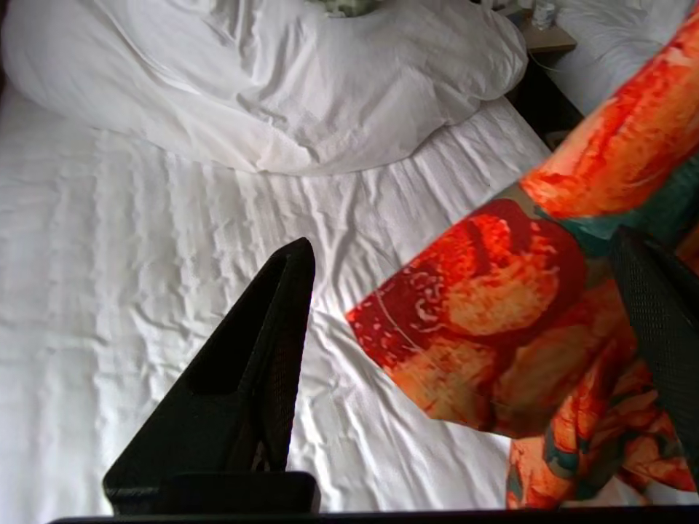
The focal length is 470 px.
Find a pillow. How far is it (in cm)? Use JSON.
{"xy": [263, 86], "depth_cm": 87.3}
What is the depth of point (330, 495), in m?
0.60
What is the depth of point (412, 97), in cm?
96.2
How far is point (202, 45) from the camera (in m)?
0.84
